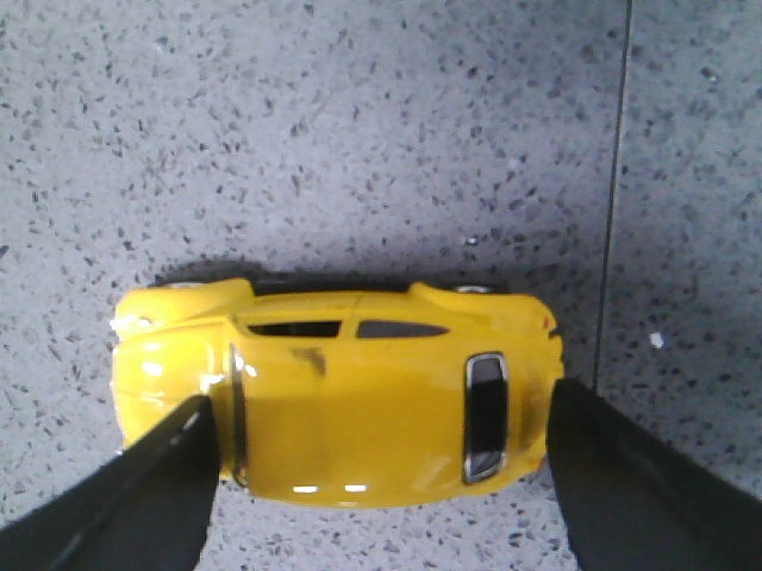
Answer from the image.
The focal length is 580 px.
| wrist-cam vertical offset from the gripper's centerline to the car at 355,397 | 1.0 centimeters up. |
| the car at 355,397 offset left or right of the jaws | 0.7 centimeters left. |
